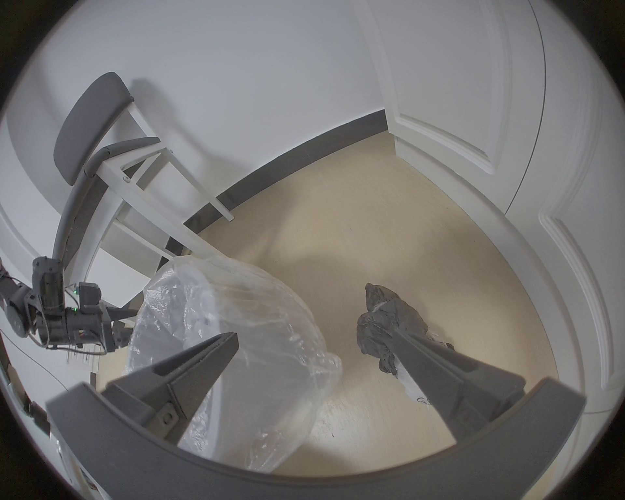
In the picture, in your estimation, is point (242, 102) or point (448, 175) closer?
point (448, 175)

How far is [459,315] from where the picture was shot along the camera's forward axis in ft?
0.717

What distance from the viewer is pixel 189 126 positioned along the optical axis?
0.428m

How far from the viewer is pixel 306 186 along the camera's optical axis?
0.580m

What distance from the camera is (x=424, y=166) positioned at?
1.215 ft

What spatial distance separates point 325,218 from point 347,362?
34.7cm

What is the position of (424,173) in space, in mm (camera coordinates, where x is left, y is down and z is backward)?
(-311, -212, -392)

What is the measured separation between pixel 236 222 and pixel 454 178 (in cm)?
72.3

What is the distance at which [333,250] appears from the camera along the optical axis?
0.394 metres

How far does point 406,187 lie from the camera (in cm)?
40.4

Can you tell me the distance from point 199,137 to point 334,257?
2.081 feet

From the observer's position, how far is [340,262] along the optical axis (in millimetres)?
371

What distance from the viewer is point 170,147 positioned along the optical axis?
453 millimetres

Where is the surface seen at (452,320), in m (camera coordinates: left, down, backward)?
(-0.236, 0.118, -0.221)

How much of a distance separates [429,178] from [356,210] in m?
0.224

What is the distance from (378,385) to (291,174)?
72.8 centimetres

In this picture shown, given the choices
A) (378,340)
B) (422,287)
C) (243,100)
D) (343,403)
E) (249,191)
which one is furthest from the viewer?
(249,191)

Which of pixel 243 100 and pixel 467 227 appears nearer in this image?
pixel 467 227

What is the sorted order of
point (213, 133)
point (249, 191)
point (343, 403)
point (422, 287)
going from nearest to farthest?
point (343, 403), point (422, 287), point (213, 133), point (249, 191)

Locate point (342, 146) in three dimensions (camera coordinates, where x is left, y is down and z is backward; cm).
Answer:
(-12.5, -42.7, -62.6)

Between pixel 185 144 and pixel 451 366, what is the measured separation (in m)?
0.803

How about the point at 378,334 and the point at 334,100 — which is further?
the point at 334,100

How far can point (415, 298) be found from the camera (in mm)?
269
